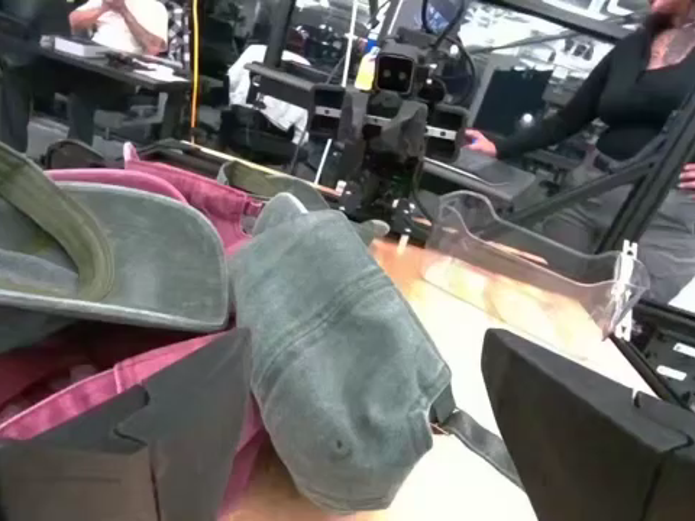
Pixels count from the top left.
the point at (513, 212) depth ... 0.80 m.
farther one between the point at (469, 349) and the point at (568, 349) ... The point at (568, 349).
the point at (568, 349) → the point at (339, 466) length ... 0.45 m.
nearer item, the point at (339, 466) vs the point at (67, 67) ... The point at (339, 466).
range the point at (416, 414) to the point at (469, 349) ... 0.31 m.
